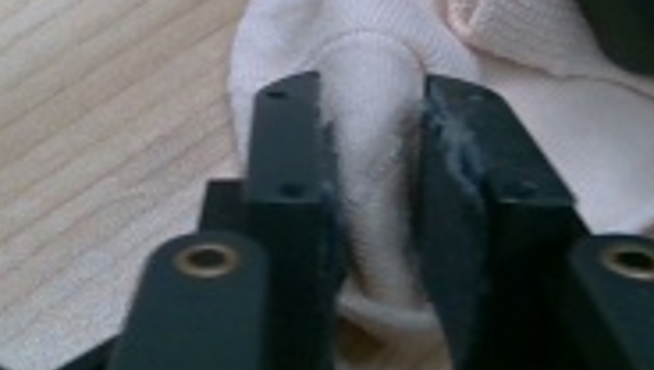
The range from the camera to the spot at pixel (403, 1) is 4 inches.
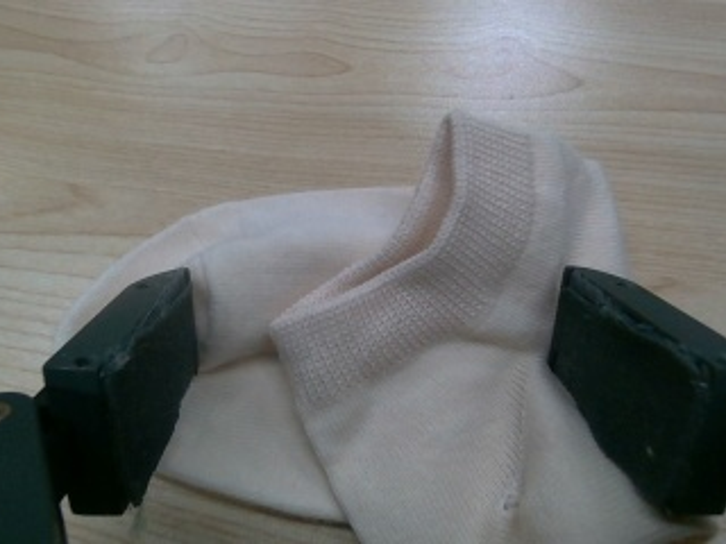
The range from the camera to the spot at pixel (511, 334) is 4 inches.
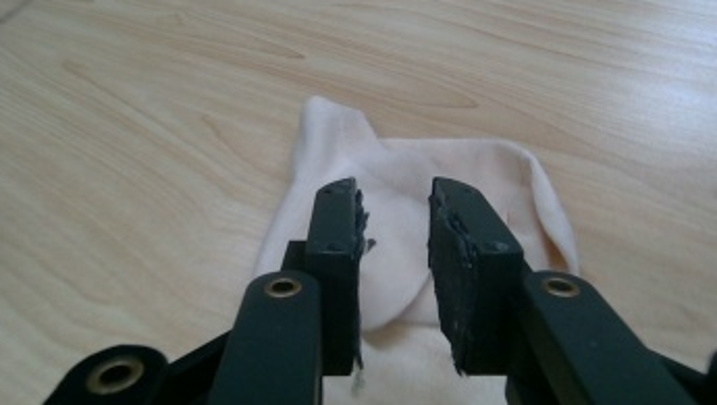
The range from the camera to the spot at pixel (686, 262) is 6 inches.
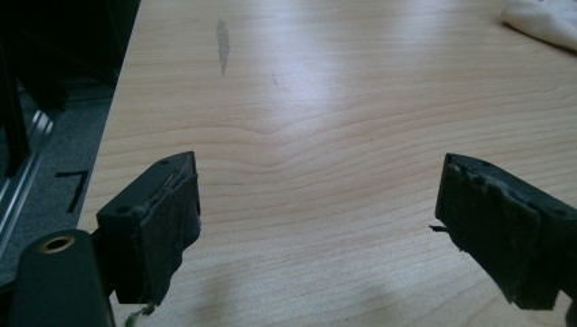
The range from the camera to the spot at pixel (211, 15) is 11 inches.
